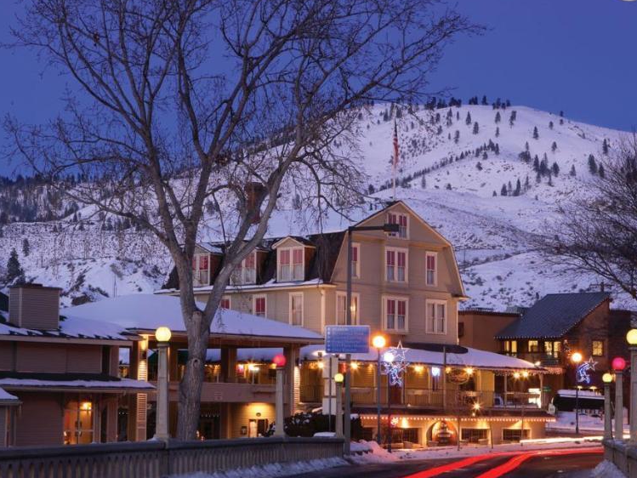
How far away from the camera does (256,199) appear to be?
119 feet

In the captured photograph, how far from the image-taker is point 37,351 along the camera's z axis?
55668 mm

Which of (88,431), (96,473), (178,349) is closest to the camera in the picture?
(96,473)

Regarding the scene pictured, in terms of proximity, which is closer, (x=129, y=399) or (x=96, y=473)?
(x=96, y=473)

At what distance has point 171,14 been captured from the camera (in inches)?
1311

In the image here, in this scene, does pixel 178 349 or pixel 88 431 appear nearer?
pixel 88 431

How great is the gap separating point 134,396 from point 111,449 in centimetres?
3879

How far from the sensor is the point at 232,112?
34.2 metres

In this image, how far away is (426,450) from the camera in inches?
2667

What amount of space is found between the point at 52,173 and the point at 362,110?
8.75 m

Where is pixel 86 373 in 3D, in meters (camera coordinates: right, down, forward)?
(-10.51, 6.10, 57.50)

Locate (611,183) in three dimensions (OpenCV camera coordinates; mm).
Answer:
(11271, -2151, 49711)

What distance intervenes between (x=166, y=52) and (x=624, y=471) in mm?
15778

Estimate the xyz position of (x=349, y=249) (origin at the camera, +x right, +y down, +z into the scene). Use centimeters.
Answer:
(122, 41, 4987)

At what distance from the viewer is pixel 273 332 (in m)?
68.7

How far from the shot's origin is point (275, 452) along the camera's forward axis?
3759 cm

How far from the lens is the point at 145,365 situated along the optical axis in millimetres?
64825

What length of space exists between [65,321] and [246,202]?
91.4 feet

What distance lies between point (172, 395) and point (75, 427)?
9.03 meters

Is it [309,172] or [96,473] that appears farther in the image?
[309,172]

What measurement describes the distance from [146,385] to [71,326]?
14.8ft

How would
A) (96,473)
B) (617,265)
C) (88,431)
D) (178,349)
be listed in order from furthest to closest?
1. (178,349)
2. (88,431)
3. (617,265)
4. (96,473)

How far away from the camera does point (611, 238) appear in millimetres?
48120
